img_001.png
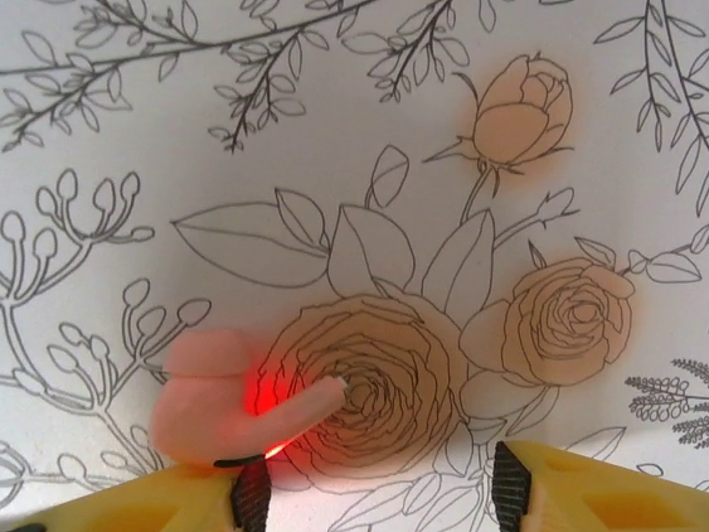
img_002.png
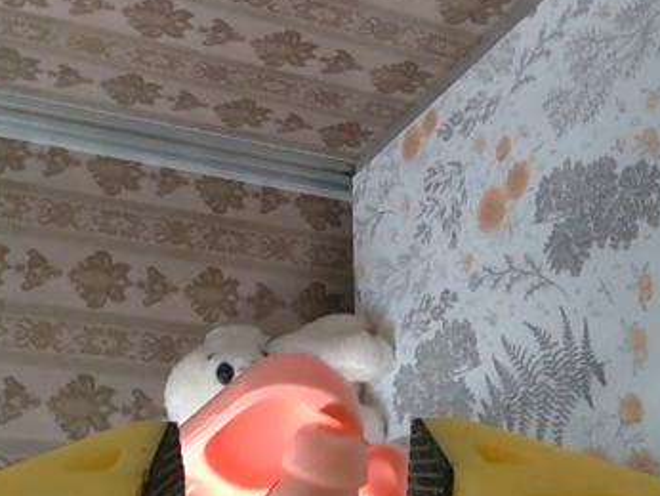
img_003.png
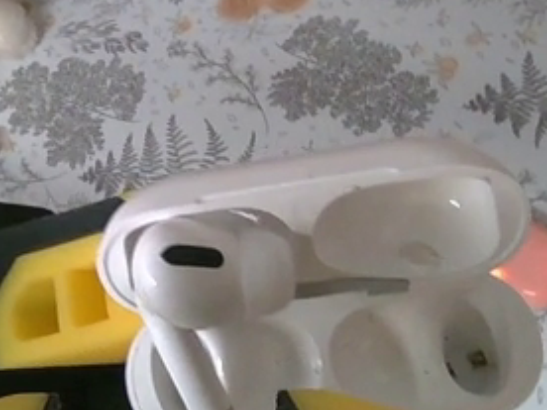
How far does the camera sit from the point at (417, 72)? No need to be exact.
54cm
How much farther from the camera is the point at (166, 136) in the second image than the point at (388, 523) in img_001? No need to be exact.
81cm
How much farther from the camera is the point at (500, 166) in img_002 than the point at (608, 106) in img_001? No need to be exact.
58cm
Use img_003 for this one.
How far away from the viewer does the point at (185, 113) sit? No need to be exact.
59cm
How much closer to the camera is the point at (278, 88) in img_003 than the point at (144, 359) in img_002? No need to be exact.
27cm
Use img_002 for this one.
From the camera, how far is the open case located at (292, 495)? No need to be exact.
12cm
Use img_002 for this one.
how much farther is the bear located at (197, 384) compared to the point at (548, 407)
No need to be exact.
19cm
